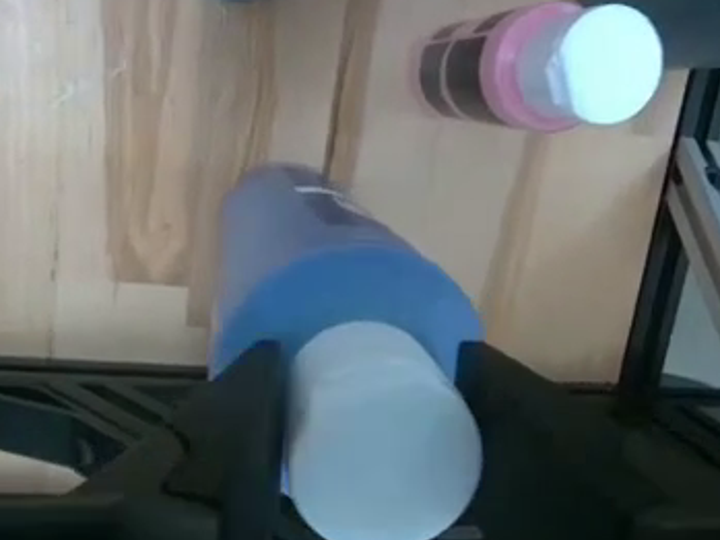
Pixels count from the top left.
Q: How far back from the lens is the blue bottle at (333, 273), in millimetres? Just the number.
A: 115
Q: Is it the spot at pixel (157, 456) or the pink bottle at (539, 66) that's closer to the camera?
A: spot at pixel (157, 456)
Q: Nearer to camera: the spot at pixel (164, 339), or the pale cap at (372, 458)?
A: pale cap at (372, 458)
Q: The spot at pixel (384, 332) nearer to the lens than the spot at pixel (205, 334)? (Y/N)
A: Y
